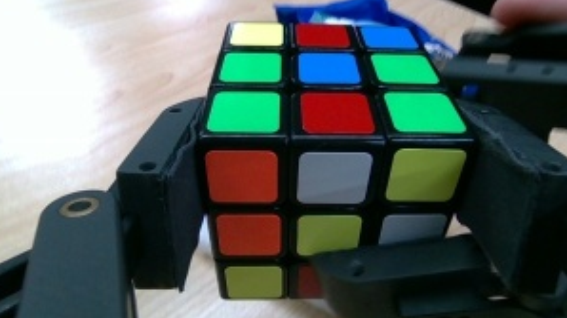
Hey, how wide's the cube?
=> ~5 cm.
